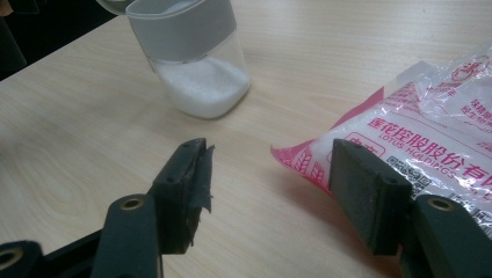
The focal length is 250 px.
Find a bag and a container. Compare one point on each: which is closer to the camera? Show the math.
Bag: at (419, 139), depth ≈ 12.6 cm
Container: at (192, 52), depth ≈ 19.7 cm
Depths: 12.6 < 19.7
Answer: bag
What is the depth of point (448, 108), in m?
0.145
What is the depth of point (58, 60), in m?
0.457
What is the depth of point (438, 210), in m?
0.062
